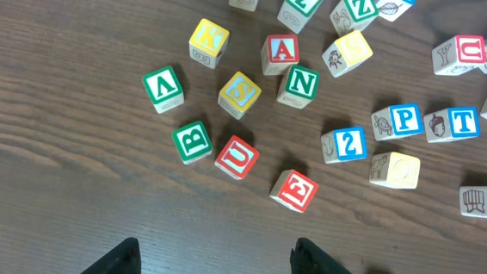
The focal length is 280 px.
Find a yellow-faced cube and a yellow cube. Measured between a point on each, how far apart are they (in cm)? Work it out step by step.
Yellow-faced cube: pixel (241, 91), depth ≈ 26.3 cm
Yellow cube: pixel (396, 166), depth ≈ 26.2 cm
Gap across the image ≈ 16.3 cm
Depth gap = 26.3 - 26.2 = 0.1 cm
Distance = sqrt(gap across the image^2 + depth gap^2) = sqrt(16.3^2 + 0.1^2) = 16.3 cm
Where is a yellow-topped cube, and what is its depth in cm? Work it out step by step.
Pixel: (352, 44)
Opposite edges: (346, 34), (361, 61)
Size in the image = sqrt((361 - 346)^2 + (61 - 34)^2) = 31 px
Real size ≈ 3.1 cm
Depth = focal length * real size / size in the image = 280 * 3.1 / 31 = 28.0 cm
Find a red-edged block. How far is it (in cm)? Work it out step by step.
Pixel: (239, 155)
Opposite edges: (227, 173), (246, 144)
Size in the image = sqrt((246 - 227)^2 + (173 - 144)^2) = 35 px
Real size ≈ 3.2 cm
Depth = focal length * real size / size in the image = 280 * 3.2 / 35 = 25.6 cm
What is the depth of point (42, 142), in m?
0.277
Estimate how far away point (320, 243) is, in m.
0.280
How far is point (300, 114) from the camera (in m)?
0.295
